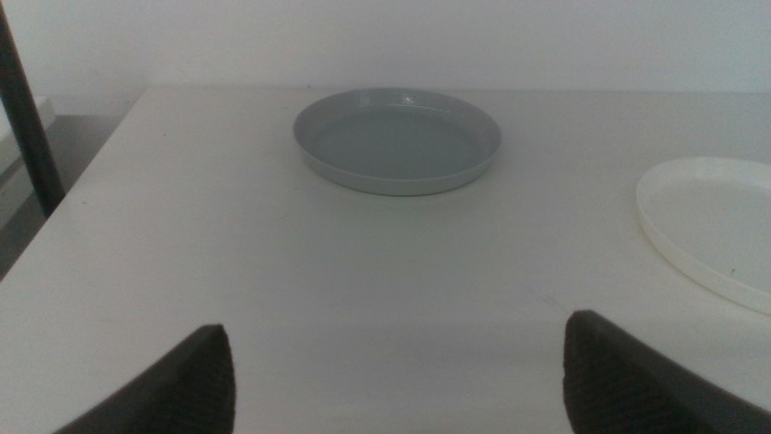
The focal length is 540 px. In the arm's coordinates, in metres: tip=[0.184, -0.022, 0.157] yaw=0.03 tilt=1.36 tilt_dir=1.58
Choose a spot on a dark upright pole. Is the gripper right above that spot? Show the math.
Dark upright pole: at (25, 109)
Spot straight below the gripper: below the picture
Error right in the picture ≈ -0.249 m
Error up in the picture ≈ 0.282 m
Picture right, in the arm's axes = (cos(yaw), sin(yaw)) = (cos(0.03), sin(0.03)) = (1.000, 0.030)
Picture up, in the arm's axes = (-sin(yaw), cos(yaw)) = (-0.030, 1.000)
Move = error right * picture right + error up * picture up = -0.249 * (1.000, 0.030) + 0.282 * (-0.030, 1.000) = (-0.257, 0.275) m
New position = tip + move = (0.184, -0.022) + (-0.257, 0.275) = (-0.073, 0.253) m
Distance to move = sqrt((-0.257)^2 + 0.275^2) = 0.376 m
Lined up (within 0.02 m)? 0.376 >= 0.02, so no
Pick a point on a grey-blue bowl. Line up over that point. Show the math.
Grey-blue bowl: at (398, 138)
Spot straight below the gripper: below the picture
Error right in the picture ≈ 0.022 m
Error up in the picture ≈ 0.402 m
Picture right, in the arm's axes = (cos(yaw), sin(yaw)) = (cos(0.03), sin(0.03)) = (1.000, 0.030)
Picture up, in the arm's axes = (-sin(yaw), cos(yaw)) = (-0.030, 1.000)
Move = error right * picture right + error up * picture up = 0.022 * (1.000, 0.030) + 0.402 * (-0.030, 1.000) = (0.010, 0.403) m
New position = tip + move = (0.184, -0.022) + (0.010, 0.403) = (0.194, 0.381) m
Distance to move = sqrt(0.010^2 + 0.403^2) = 0.403 m
Lined up already (within 0.02 m)? 0.403 >= 0.02, so no
